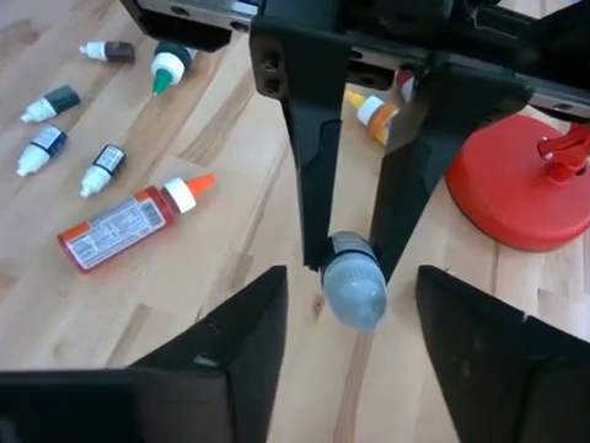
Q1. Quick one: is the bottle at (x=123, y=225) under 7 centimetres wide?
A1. yes

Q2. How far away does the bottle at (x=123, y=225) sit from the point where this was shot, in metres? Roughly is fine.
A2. That's 0.29 metres.

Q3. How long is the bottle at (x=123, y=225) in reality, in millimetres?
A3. About 120 millimetres.

